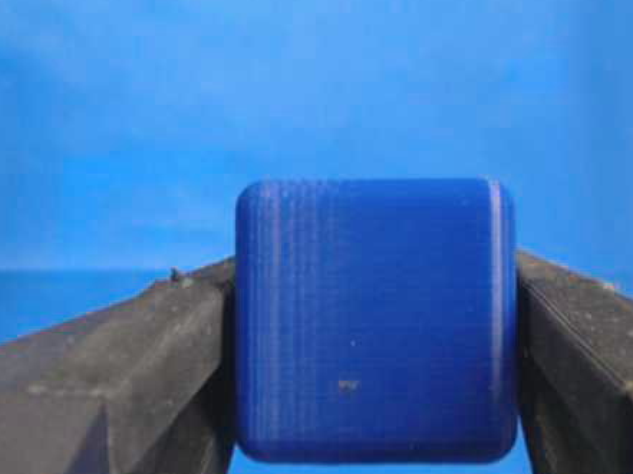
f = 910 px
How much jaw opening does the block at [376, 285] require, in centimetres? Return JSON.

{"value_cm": 4.1}

